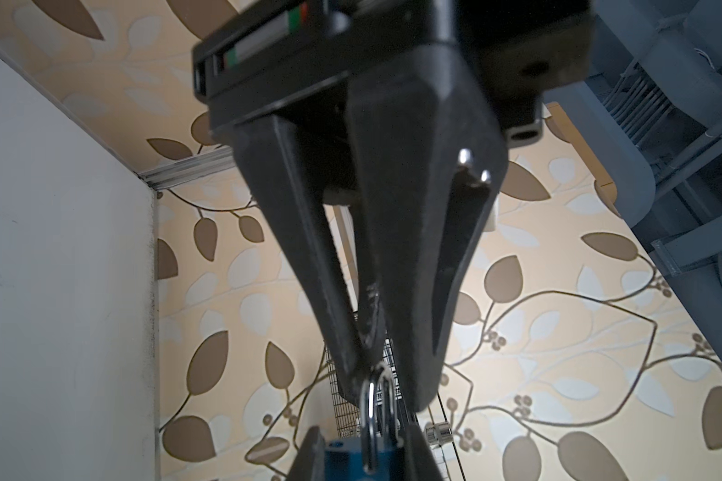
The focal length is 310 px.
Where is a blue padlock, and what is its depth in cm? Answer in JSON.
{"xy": [361, 461], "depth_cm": 7.7}
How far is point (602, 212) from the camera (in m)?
0.647
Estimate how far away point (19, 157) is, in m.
0.418
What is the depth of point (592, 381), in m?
0.528
